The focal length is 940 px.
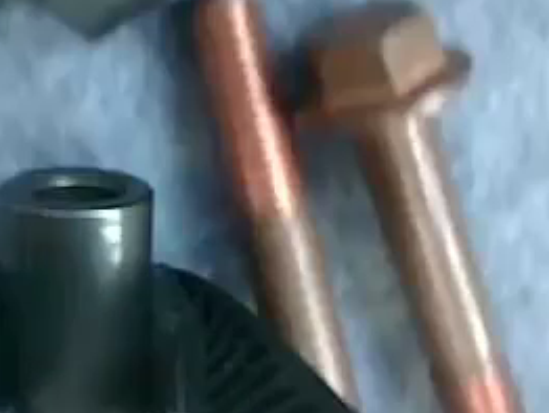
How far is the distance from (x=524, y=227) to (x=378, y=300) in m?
0.023

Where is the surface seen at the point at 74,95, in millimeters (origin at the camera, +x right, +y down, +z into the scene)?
(-27, -15, 123)

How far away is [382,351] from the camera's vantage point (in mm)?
138

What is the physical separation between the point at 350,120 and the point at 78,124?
36mm

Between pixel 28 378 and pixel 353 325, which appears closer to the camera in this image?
pixel 28 378

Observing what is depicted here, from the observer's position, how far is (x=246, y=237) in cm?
12.8

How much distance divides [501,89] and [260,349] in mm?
49

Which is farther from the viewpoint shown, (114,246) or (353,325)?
(353,325)

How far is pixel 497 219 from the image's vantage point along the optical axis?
13.6 centimetres

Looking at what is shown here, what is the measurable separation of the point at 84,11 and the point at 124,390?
0.151 feet

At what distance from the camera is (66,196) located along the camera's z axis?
0.118m

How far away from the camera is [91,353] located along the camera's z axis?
0.367 ft

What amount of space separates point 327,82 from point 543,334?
51 mm

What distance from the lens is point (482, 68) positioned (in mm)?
128

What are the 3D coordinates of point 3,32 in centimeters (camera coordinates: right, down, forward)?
(-3.5, -2.3, 12.0)

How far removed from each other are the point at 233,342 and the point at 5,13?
0.168ft

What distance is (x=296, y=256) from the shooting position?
12.5cm

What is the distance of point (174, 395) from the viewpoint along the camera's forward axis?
0.115 metres

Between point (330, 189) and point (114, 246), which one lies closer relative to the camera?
point (114, 246)

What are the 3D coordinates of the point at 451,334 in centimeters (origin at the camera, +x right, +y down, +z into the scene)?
(2.3, 1.6, 12.8)

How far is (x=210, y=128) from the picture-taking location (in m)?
0.127
